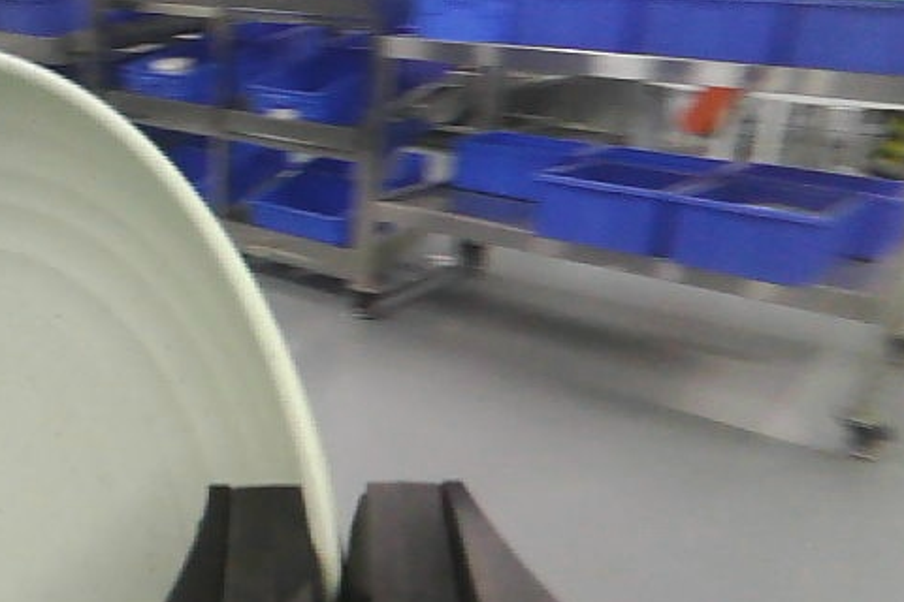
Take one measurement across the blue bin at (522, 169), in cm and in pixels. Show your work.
Physical size: about 18.3 cm
Endpoints: (519, 199), (527, 135)
Size in the image = sqrt((527 - 519)^2 + (199 - 135)^2) = 64 px
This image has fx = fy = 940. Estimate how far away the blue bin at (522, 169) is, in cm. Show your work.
Depth = focal length * physical size / size in the image = 940 * 18.3 / 64 = 268.8 cm
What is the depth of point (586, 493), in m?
1.933
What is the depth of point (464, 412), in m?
2.315
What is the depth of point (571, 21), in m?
2.175
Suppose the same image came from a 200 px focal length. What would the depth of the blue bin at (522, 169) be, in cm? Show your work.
Depth = focal length * physical size / size in the image = 200 * 18.3 / 64 = 57.2 cm
